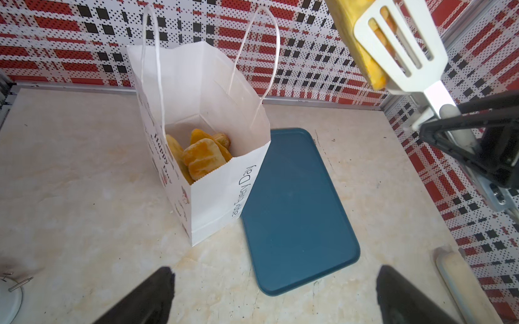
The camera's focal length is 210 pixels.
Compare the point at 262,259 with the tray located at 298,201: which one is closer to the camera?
The point at 262,259
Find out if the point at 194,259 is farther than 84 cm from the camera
Nope
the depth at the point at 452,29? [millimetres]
612 mm
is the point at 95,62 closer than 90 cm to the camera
Yep
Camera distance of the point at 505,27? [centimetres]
51 cm
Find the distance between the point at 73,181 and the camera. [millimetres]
454 mm
